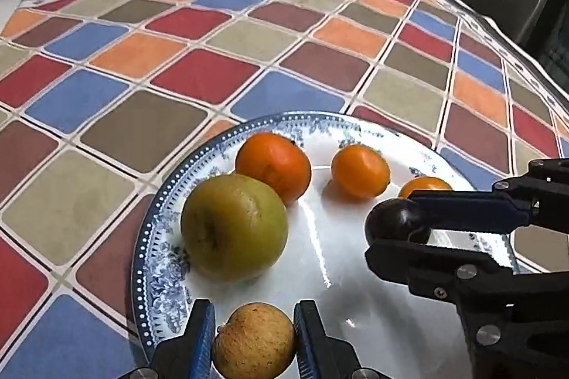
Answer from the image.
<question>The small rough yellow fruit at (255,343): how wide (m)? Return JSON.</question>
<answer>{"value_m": 0.027}</answer>
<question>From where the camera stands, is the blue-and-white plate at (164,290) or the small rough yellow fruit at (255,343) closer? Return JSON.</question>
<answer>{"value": "small rough yellow fruit"}</answer>
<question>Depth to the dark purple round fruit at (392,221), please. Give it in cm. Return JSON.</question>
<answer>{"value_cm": 14.1}</answer>
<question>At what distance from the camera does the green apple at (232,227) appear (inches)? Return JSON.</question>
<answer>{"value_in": 5.7}</answer>
